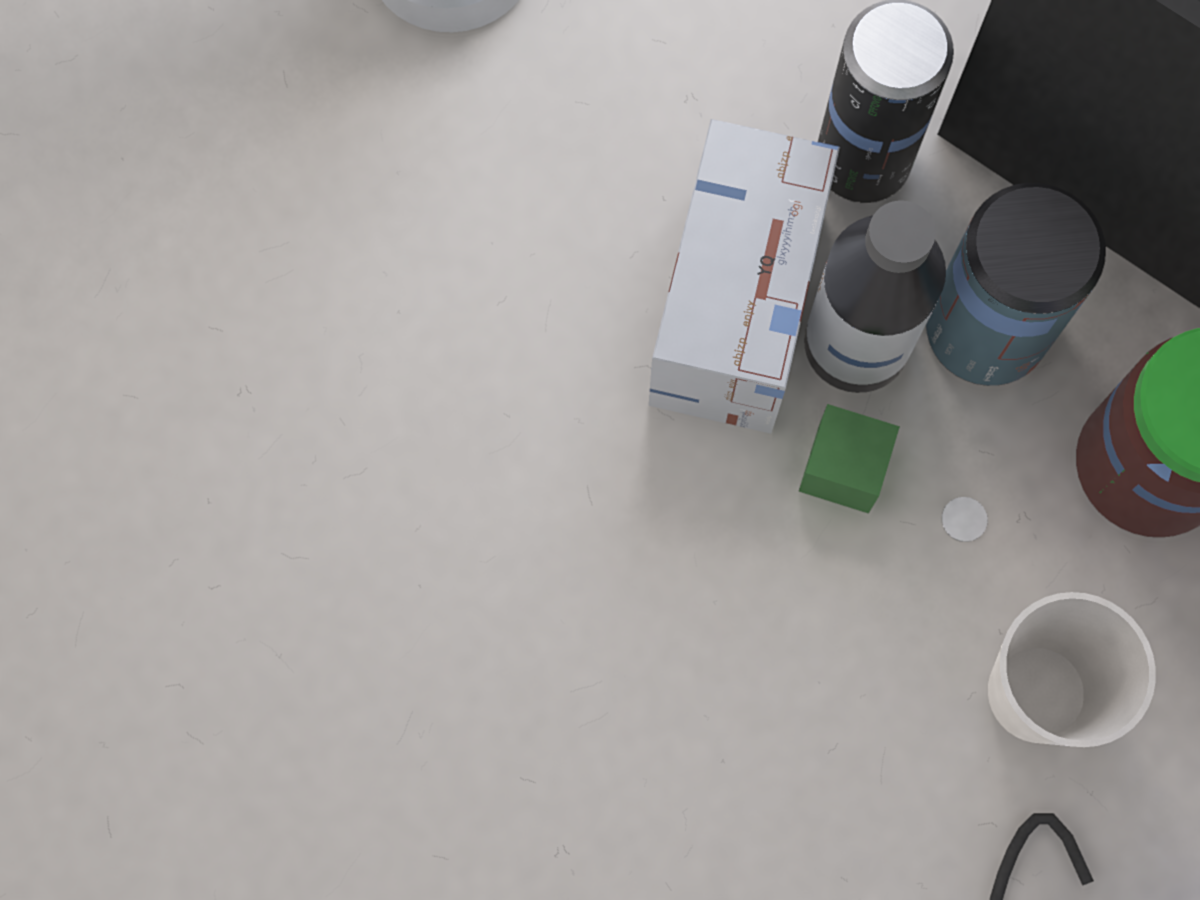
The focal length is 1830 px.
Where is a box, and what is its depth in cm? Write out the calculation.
Location: (741, 276)
Edges: (708, 418), (772, 133)
Span in pixels = sqrt((772 - 708)^2 + (418 - 133)^2) = 292 px
Physical span ≈ 14.9 cm
Depth = focal length * physical span / span in pixels = 1830 * 14.9 / 292 = 93.4 cm
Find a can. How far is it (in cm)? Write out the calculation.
Location: (1015, 282)
Edges: (954, 255), (1073, 314)
Span in pixels = sqrt((1073 - 954)^2 + (314 - 255)^2) = 133 px
Physical span ≈ 6.3 cm
Depth = focal length * physical span / span in pixels = 1830 * 6.3 / 133 = 86.7 cm
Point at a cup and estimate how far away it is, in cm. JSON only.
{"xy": [1072, 672], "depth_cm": 92.8}
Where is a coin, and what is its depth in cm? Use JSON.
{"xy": [964, 519], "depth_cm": 95.1}
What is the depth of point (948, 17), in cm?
103.0
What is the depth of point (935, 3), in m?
1.032
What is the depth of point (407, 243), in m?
0.995
